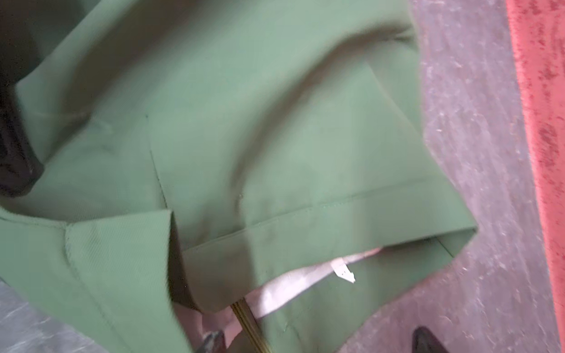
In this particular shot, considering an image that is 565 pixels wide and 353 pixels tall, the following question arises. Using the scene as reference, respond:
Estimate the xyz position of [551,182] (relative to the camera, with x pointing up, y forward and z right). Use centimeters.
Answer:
(-0.7, 35.2, 34.1)

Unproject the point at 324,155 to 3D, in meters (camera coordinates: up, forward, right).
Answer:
(0.014, 0.212, 0.031)

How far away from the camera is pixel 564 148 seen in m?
0.337

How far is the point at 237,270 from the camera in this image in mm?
193

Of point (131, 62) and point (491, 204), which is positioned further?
point (491, 204)

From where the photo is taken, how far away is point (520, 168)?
1.109ft

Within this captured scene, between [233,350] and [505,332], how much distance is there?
285 mm

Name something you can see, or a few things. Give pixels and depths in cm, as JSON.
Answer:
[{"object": "yellow zipper", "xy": [262, 344], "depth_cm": 21.1}]

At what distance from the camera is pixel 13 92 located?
0.160 meters

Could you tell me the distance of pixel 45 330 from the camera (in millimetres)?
179

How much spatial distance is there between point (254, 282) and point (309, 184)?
69mm

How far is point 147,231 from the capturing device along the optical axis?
129mm

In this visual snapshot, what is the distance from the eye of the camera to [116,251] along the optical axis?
0.130 metres

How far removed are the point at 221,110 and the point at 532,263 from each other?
14.87 inches

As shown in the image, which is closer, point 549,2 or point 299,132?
point 299,132

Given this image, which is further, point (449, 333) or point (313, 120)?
point (449, 333)

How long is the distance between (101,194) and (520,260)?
0.401m

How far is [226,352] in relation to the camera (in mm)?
98
